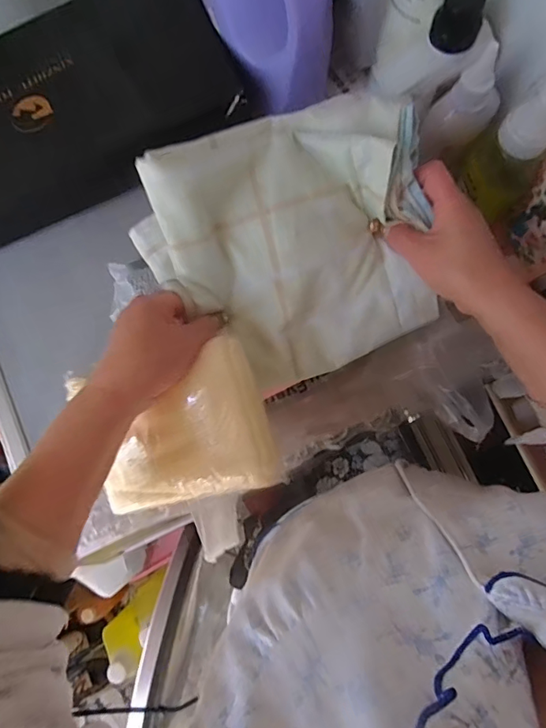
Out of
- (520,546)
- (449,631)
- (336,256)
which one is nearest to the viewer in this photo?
(449,631)

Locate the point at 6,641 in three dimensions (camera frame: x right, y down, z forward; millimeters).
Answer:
(-149, 155, 254)

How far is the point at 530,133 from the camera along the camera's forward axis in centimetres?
39.6

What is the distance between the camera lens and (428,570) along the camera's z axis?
22.7cm

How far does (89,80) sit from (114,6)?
0.288 ft

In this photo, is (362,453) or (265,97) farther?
(362,453)

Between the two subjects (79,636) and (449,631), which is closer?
(449,631)

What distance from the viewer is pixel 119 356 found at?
0.32 m

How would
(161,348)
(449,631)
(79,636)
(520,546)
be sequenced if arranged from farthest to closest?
(79,636) > (161,348) > (520,546) > (449,631)

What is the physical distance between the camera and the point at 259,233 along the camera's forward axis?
1.215 ft

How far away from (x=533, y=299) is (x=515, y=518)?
16.5 centimetres

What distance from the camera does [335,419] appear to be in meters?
0.48

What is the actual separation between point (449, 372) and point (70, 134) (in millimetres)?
553

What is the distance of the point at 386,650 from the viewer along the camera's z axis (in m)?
0.20

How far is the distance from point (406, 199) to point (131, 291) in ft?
0.89

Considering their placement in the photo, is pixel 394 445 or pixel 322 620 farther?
pixel 394 445

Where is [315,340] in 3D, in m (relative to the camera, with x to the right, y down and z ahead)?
(0.038, -0.021, 0.397)

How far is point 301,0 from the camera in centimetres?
40.8

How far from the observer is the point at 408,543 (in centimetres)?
25.1

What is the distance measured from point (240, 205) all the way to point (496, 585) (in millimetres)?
306

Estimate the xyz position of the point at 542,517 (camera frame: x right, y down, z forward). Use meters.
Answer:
(0.143, 0.081, 0.241)

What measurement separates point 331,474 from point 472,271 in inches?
41.96

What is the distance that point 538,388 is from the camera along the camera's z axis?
34.5 cm
